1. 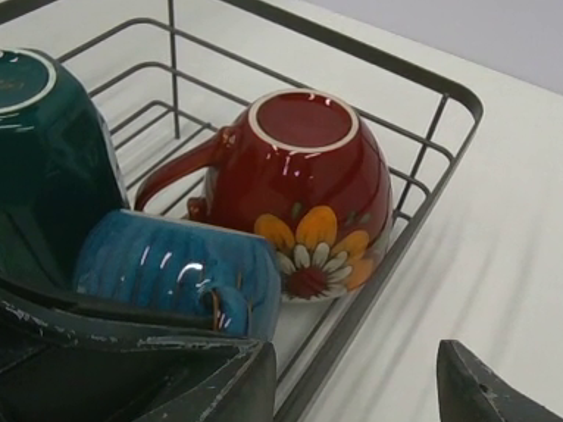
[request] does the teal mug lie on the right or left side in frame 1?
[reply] left
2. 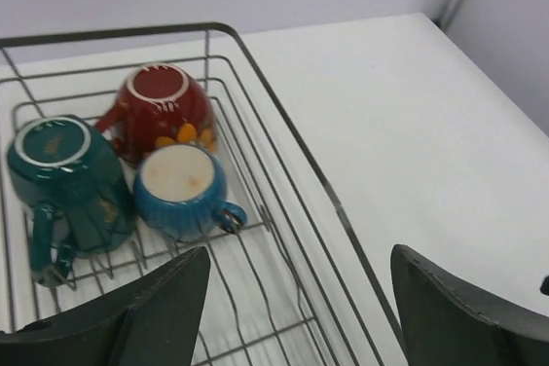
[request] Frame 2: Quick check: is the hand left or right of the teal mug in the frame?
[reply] right
